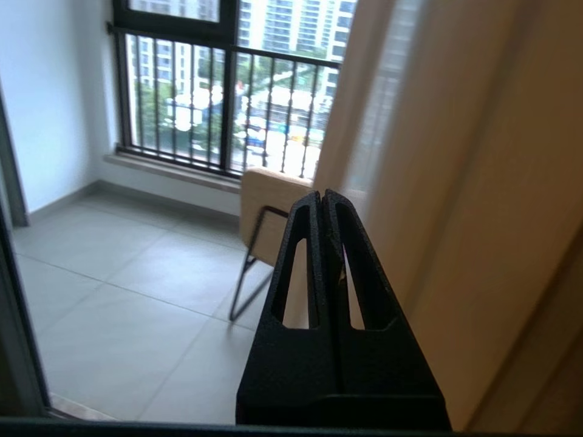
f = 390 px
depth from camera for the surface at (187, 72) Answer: about 236.0 cm
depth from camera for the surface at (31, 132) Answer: about 218.9 cm
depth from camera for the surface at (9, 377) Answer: about 115.0 cm
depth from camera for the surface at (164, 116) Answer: about 252.7 cm
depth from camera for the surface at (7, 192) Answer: about 214.3 cm
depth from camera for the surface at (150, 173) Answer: about 258.7 cm
